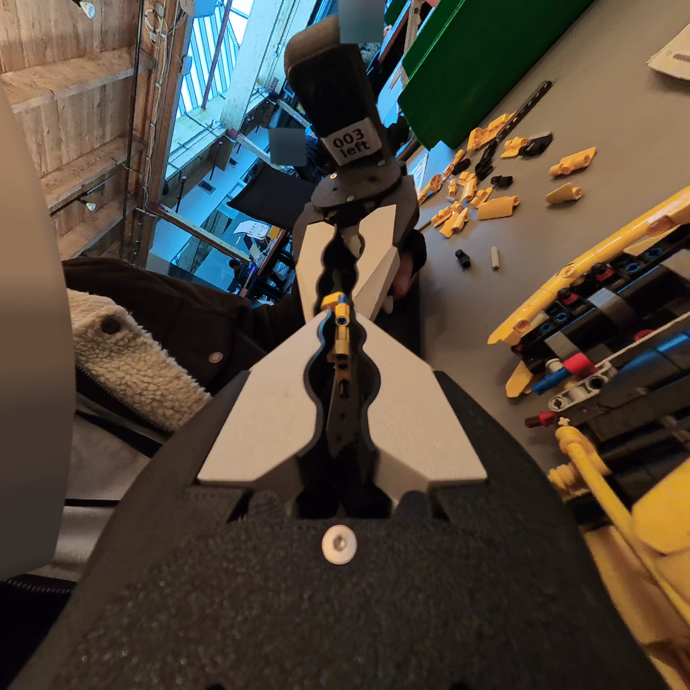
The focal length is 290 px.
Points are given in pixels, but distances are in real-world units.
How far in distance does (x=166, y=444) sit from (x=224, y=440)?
1.4 cm

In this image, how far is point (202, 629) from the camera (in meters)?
0.041

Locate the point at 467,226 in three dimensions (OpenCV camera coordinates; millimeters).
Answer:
(122, -119, 290)

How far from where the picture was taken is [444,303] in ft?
0.869

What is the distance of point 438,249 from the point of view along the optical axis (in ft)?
1.031

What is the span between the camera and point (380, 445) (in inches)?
2.80

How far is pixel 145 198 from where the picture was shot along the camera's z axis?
4.919m

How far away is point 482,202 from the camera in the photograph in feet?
0.919

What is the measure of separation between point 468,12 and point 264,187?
1.010m

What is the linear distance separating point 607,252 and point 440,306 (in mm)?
140

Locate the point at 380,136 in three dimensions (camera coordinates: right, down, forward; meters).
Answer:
(0.027, -0.157, 0.217)

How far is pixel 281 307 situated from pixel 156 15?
17.234 ft

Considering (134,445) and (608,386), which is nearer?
(608,386)

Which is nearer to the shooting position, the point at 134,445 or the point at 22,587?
the point at 22,587

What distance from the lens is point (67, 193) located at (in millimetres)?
3576

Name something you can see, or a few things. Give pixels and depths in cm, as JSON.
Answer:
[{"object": "yellow beam", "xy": [341, 336], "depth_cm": 13.8}]

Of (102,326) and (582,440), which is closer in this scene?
(582,440)

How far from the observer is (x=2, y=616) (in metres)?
0.170
